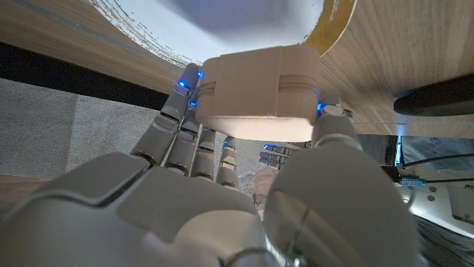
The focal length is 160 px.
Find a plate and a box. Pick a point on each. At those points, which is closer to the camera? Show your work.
Plate: at (337, 21), depth ≈ 15.0 cm
Box: at (258, 92), depth ≈ 10.7 cm
Comparison: 10.7 < 15.0
Closer: box
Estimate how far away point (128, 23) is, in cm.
20.4
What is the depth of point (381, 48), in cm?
19.4
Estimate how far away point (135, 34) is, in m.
0.220
